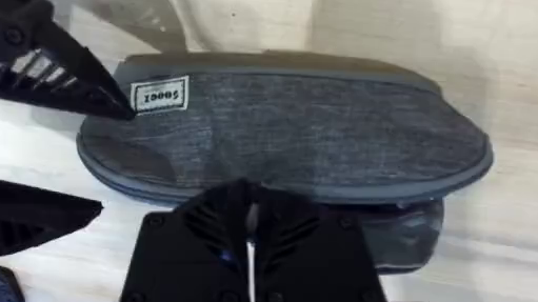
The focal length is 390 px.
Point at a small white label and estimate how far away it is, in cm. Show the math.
Location: (160, 95)
Opposite edges: (159, 81), (162, 111)
Span in pixels = √((162 - 159)² + (111 - 81)²) = 30 px
Physical span ≈ 1.8 cm
Depth = focal length · physical span / span in pixels = 390 · 1.8 / 30 = 23.4 cm
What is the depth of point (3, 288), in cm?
43.4
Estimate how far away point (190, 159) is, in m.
0.22
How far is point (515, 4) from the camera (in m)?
0.21
